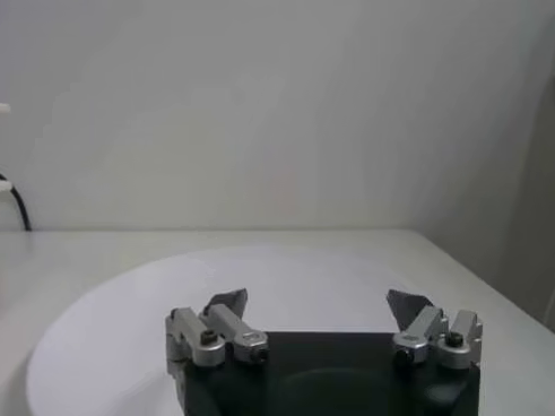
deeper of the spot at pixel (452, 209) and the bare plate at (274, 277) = spot at pixel (452, 209)
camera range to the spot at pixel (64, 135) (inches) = 22
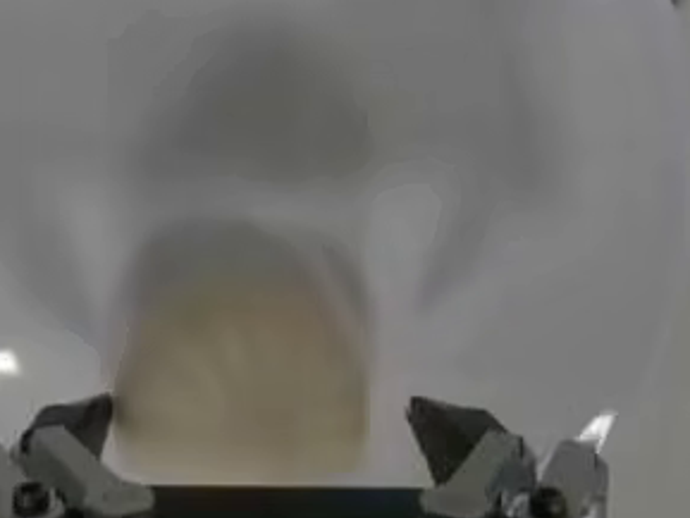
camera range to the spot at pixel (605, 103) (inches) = 10
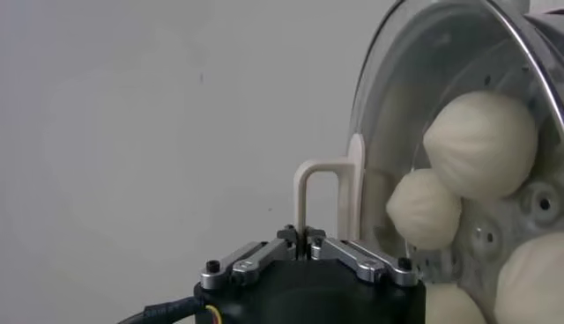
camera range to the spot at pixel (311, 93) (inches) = 20
